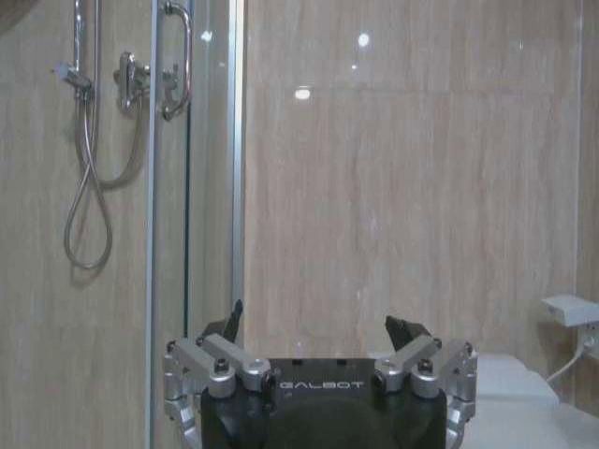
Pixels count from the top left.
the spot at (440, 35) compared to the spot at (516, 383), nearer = The spot at (516, 383)
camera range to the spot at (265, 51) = 96.5 cm
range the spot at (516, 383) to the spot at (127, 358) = 100.1 cm
